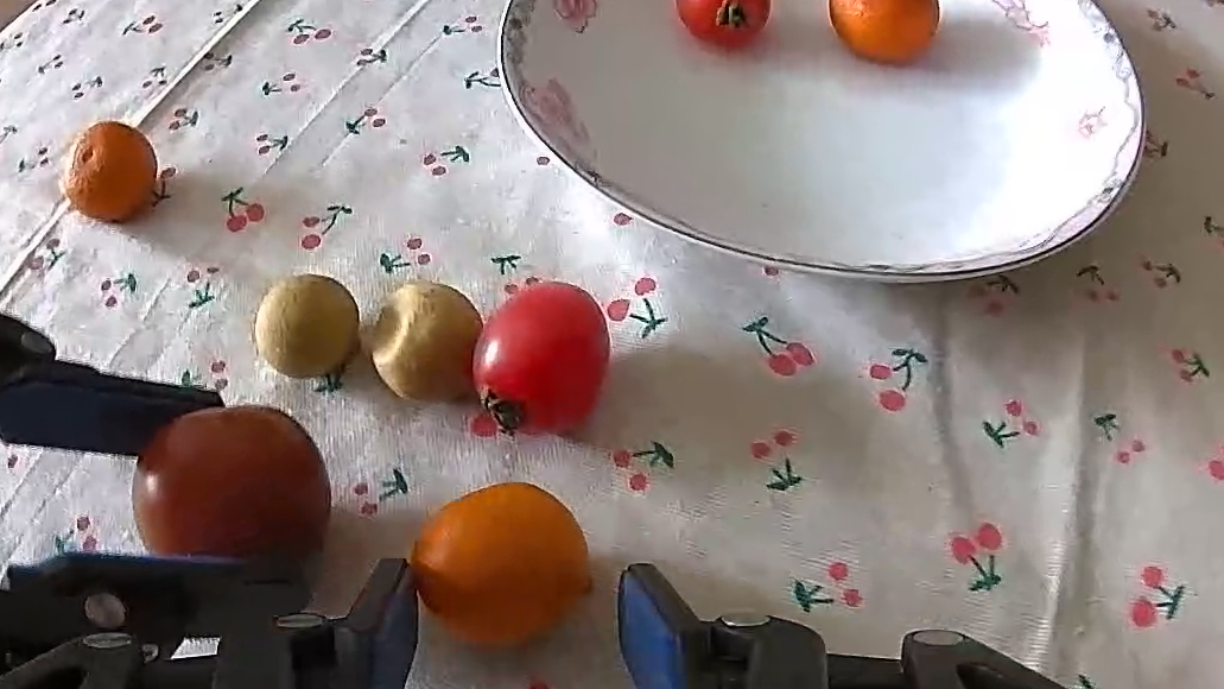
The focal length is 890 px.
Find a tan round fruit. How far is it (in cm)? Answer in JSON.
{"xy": [427, 328], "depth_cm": 19.4}
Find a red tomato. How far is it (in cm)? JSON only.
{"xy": [539, 365], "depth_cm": 18.5}
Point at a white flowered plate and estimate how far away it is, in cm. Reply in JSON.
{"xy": [803, 156], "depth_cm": 22.7}
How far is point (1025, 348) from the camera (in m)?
0.191
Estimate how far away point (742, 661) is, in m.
0.102
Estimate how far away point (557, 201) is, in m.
0.240
